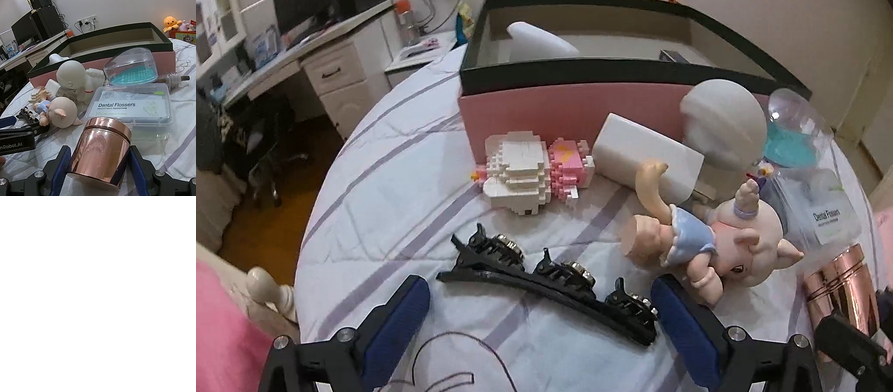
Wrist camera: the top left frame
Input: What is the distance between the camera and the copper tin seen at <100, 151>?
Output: approx. 4 in
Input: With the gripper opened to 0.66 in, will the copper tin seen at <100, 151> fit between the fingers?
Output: no
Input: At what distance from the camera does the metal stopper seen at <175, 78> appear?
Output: approx. 6 in
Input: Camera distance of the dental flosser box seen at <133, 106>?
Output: approx. 5 in
